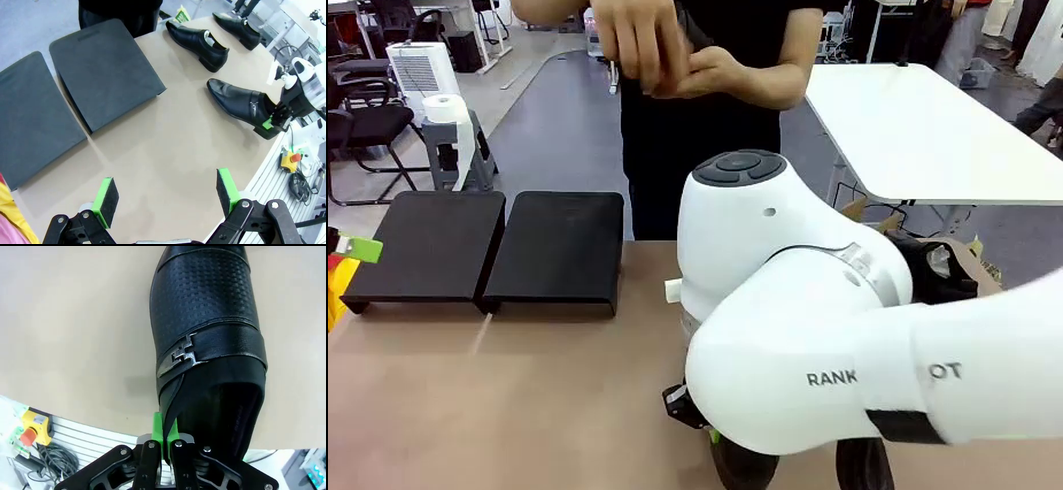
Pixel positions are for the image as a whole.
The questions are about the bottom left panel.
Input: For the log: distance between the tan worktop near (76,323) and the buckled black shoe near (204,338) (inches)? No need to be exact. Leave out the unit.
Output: 7
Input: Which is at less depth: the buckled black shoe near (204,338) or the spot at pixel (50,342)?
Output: buckled black shoe near (204,338)
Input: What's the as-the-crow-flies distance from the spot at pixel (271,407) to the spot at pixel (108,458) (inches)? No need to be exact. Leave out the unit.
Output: 10
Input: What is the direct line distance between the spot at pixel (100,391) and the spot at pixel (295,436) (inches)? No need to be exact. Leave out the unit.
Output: 14
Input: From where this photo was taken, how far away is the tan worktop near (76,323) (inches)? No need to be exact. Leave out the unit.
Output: 8
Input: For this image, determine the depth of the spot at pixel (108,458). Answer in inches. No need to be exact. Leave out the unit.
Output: 4
